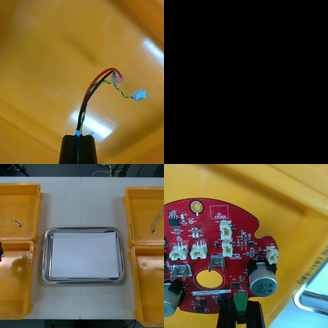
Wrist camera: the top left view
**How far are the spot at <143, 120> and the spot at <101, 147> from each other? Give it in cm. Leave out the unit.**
9.5

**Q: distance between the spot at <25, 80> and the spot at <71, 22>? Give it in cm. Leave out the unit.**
11.2

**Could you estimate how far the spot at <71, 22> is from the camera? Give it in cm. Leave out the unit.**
16.1

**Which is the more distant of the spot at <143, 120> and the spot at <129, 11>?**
spot at <143, 120>

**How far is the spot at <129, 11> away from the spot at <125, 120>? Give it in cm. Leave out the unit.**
16.3

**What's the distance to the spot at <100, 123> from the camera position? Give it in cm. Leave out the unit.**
23.3

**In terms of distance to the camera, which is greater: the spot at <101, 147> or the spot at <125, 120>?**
spot at <101, 147>

